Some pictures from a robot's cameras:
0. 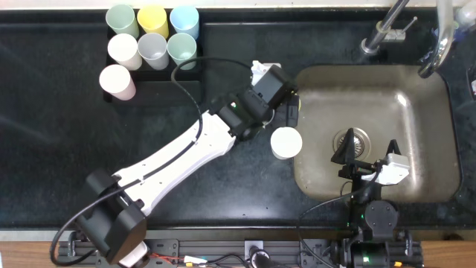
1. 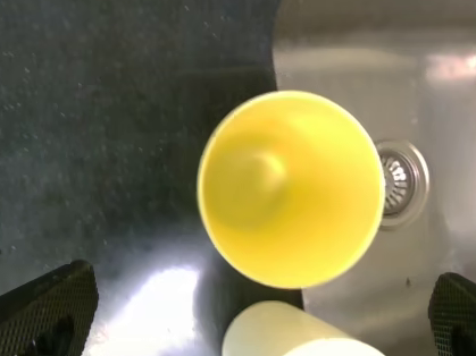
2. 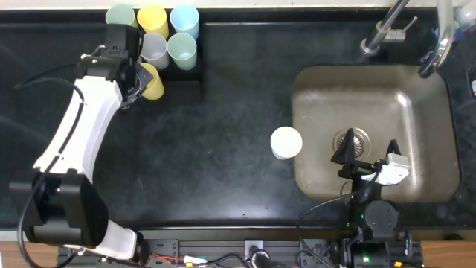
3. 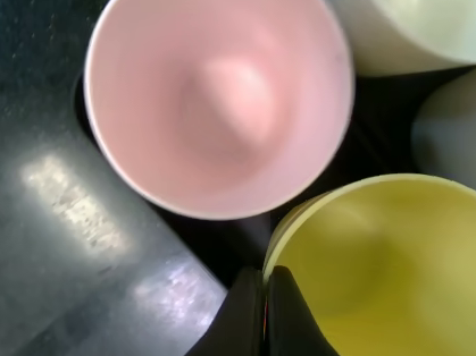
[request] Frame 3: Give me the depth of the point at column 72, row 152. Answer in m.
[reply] Around 0.187 meters
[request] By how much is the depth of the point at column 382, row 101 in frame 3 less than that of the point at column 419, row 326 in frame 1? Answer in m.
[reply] 0.075 meters
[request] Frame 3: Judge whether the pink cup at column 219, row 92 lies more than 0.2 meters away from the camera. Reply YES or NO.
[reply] NO
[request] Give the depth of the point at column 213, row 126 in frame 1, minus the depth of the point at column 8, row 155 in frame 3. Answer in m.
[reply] 0.039 meters
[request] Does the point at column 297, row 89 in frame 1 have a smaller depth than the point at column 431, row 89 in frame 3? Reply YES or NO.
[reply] NO
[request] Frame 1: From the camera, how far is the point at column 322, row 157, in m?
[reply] Around 0.190 meters
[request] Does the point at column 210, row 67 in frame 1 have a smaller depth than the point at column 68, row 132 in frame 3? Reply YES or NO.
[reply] NO
